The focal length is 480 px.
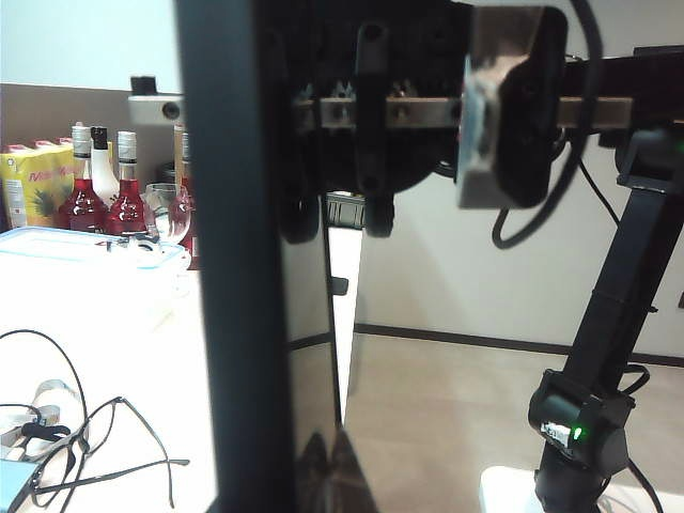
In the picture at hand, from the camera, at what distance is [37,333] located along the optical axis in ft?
2.374

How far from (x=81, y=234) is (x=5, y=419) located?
1.219 ft

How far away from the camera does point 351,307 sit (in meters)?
0.948

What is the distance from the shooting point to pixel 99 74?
189.3 cm

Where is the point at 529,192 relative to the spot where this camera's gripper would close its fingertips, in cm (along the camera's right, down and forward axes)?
(7.0, -6.0, 7.0)

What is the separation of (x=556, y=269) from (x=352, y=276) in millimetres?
1493

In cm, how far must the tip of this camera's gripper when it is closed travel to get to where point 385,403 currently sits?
187.6

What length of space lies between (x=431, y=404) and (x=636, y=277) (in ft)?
5.241

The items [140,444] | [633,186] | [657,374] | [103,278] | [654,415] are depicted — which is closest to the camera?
[633,186]

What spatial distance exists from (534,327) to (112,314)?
2.090 metres

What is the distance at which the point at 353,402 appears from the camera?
6.145 ft

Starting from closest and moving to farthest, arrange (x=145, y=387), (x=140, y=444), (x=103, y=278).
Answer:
(x=140, y=444) → (x=145, y=387) → (x=103, y=278)

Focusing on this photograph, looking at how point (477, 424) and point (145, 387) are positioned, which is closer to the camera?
point (145, 387)

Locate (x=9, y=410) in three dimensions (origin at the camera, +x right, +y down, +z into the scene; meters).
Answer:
(-0.392, 0.175, 0.556)

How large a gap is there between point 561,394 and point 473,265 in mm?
1891

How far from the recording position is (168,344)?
0.735 meters

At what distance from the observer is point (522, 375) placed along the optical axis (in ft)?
7.238

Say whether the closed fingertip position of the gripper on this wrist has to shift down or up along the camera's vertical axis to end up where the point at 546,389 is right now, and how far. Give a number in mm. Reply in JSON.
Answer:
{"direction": "down", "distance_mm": 90}

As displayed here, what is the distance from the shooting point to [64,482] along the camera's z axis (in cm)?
8.5

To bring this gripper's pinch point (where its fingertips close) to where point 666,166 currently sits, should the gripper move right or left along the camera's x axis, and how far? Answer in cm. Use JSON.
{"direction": "right", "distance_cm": 26.7}

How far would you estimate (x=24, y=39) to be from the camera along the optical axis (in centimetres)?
186.3

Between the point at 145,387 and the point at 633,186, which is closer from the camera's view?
the point at 633,186

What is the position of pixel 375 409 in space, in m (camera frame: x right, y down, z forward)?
(0.093, 0.577, 1.842)

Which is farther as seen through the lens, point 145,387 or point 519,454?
point 519,454

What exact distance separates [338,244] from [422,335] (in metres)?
1.227

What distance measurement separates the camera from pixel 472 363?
227.3 cm

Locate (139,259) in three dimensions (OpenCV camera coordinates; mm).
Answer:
(-323, 2, 742)
